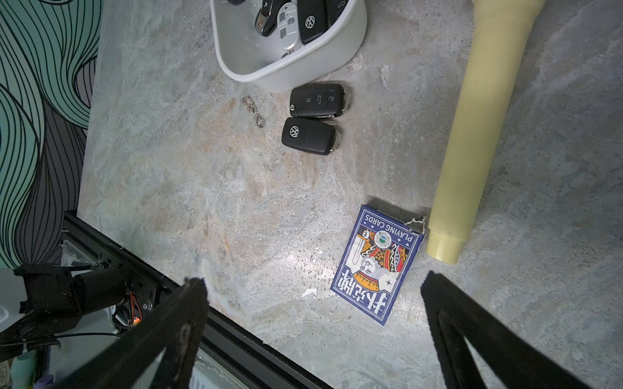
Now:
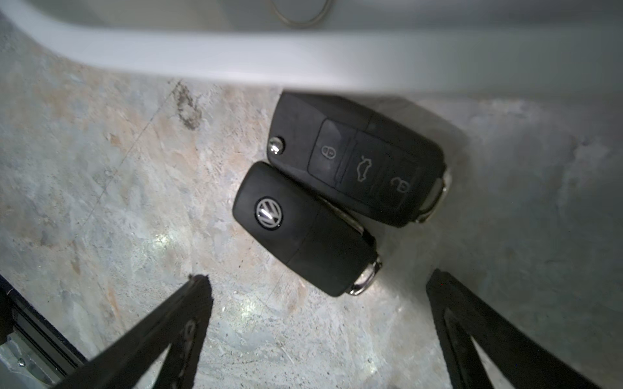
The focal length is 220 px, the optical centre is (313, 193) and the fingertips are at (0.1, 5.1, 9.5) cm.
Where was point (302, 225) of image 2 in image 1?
[305, 130]
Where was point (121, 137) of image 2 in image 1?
[233, 146]
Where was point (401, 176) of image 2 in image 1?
[330, 95]
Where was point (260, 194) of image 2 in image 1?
[290, 126]
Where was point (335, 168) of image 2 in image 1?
[311, 103]
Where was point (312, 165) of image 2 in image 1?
[304, 108]
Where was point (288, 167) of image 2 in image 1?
[298, 114]
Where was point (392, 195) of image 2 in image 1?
[328, 105]
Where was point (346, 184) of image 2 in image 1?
[316, 108]
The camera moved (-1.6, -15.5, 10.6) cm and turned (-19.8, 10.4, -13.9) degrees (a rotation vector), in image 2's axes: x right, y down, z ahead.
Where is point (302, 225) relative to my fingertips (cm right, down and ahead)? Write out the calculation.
Same point in image 1: (305, 130)
Lens distortion: small
With the camera's turn undone = (305, 130) rotated by (19.8, -10.4, 13.9) degrees = (288, 27)
Disparity in y = 27 - 225 = -198 px
Pixels from centre = 27 - 193 = -166 px
Depth = (focal length × move down - pixels from centre × move ahead) / disparity = (220 × (-15.5) - (-166) × 10.6) / (-198) = (-3410 - (-1759.6)) / (-198) = -1650.4 / (-198) = 8.3 cm
Right of the camera = (x - centre x) × depth / focal length = (302 - 313) × 8.3 / 220 = -0.4 cm
Down from the camera = (y - centre y) × depth / focal length = (225 - 193) × 8.3 / 220 = 1.2 cm
From the fingertips = (right, down, depth) - fingertips = (-0.4, 1.2, 8.3) - (0.1, 5.1, 9.5) = (-0.5, -3.9, -1.2) cm
If I closed now, would that point be between the fingertips? no
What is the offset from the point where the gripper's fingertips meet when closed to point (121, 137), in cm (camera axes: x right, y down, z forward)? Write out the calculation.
Same point in image 1: (233, 146)
Lens distortion: small
With the camera's turn undone = (233, 146) rotated by (19.8, -10.4, 13.9) degrees = (193, 17)
Disparity in y = 17 - 137 = -120 px
Pixels from centre = 17 - 193 = -176 px
Depth = (focal length × move down - pixels from centre × move ahead) / disparity = (220 × (-15.5) - (-176) × 10.6) / (-120) = (-3410 - (-1865.6)) / (-120) = -1544.4 / (-120) = 12.9 cm
Right of the camera ≈ -11.4 cm
Down from the camera ≈ -3.0 cm
From the fingertips = (right, down, depth) - fingertips = (-11.4, -3.0, 12.9) - (0.1, 5.1, 9.5) = (-11.5, -8.1, 3.4) cm
If I closed now, would that point be between the fingertips? no
